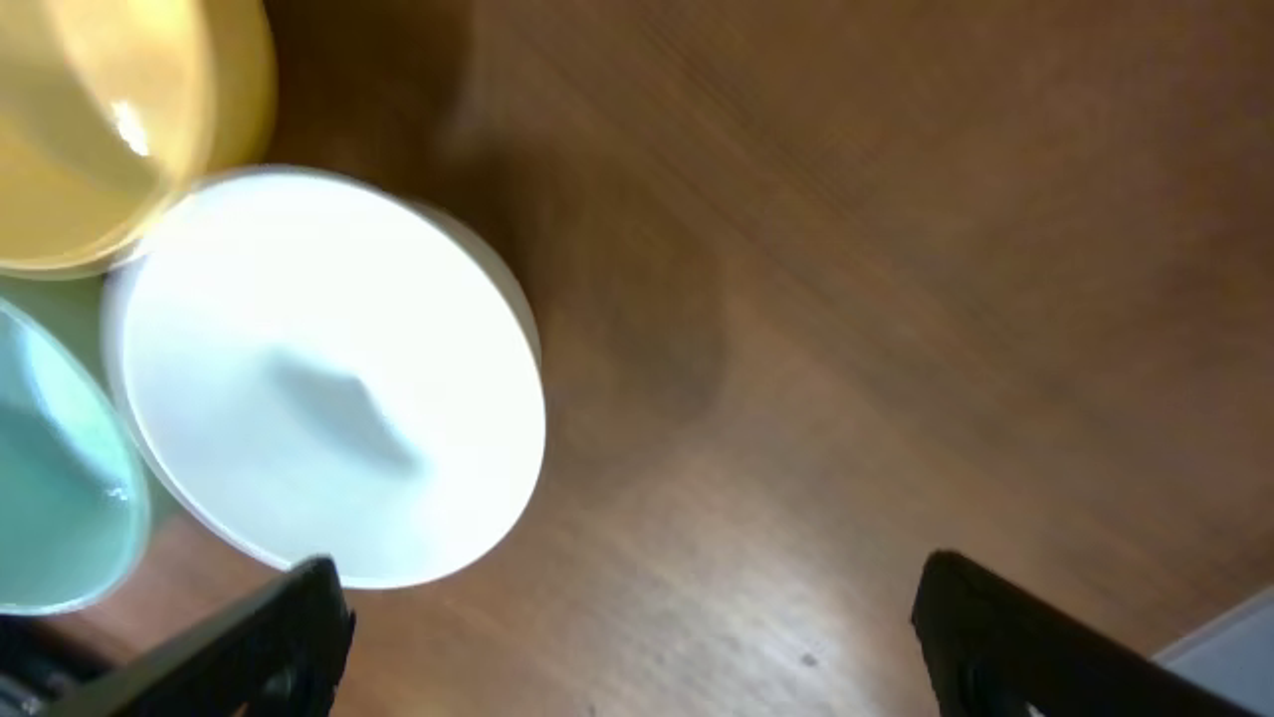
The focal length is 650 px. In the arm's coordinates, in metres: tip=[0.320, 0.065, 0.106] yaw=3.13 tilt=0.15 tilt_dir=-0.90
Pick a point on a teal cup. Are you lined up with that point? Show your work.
Teal cup: pixel (72, 475)
Spot straight below the gripper: (670, 347)
Error right in the picture ≈ -0.224 m
Error up in the picture ≈ -0.061 m
Picture right, in the arm's axes = (cos(yaw), sin(yaw)) = (cos(3.13), sin(3.13)) = (-1.000, 0.012)
Picture up, in the arm's axes = (-sin(yaw), cos(yaw)) = (-0.012, -1.000)
Move = error right * picture right + error up * picture up = -0.224 * (-1.000, 0.012) + (-0.061) * (-0.012, -1.000) = (0.225, 0.058) m
Goal = tip + move = (0.320, 0.065) + (0.225, 0.058) = (0.545, 0.123) m
Length of the move = sqrt(0.225^2 + 0.058^2) = 0.232 m
Lined up (within 0.02 m)? 0.232 >= 0.02, so no
